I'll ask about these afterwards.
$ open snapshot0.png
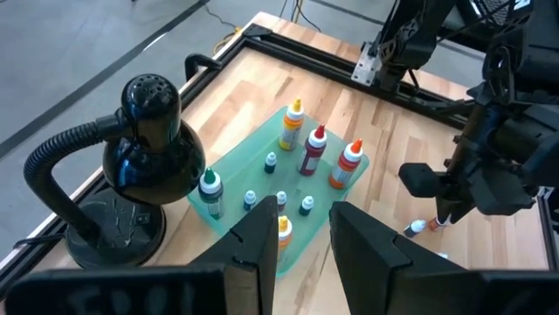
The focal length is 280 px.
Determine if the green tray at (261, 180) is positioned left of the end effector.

yes

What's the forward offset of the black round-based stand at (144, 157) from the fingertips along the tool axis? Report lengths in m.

0.211m

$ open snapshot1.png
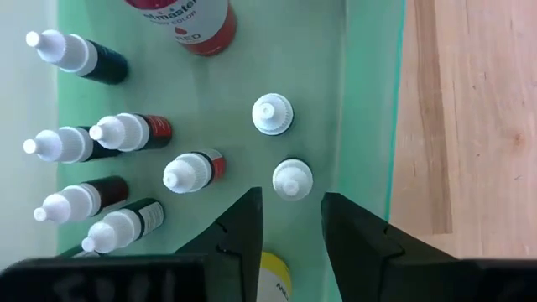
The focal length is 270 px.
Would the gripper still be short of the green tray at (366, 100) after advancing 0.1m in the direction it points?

no

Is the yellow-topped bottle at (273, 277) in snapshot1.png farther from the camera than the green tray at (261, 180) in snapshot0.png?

no

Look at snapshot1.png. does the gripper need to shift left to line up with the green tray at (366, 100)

no

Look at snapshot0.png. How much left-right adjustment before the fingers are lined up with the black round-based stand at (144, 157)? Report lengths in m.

left: 0.170m

